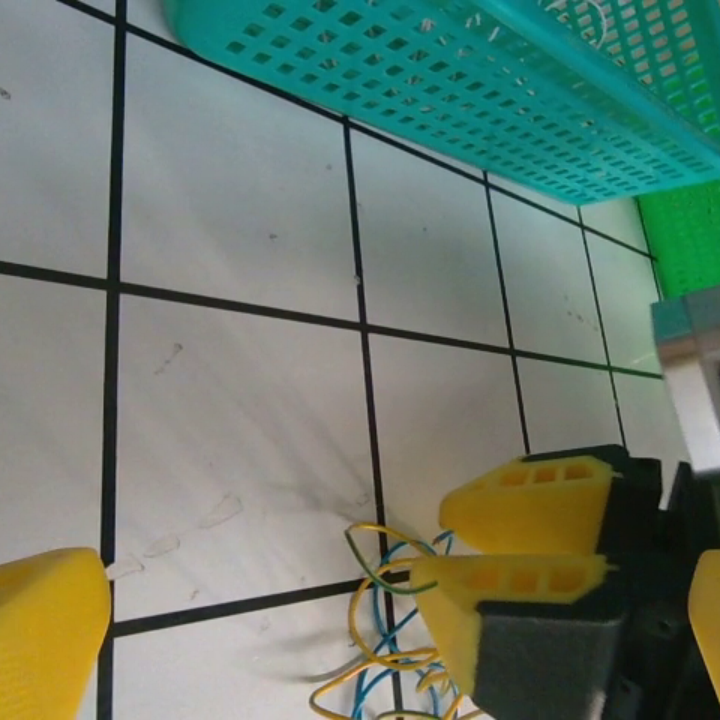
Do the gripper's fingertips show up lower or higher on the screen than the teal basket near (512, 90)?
lower

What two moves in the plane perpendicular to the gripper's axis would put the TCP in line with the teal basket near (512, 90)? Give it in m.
0.048 right, 0.065 up

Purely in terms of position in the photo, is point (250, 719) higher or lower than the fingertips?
lower

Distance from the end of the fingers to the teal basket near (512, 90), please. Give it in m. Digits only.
0.213

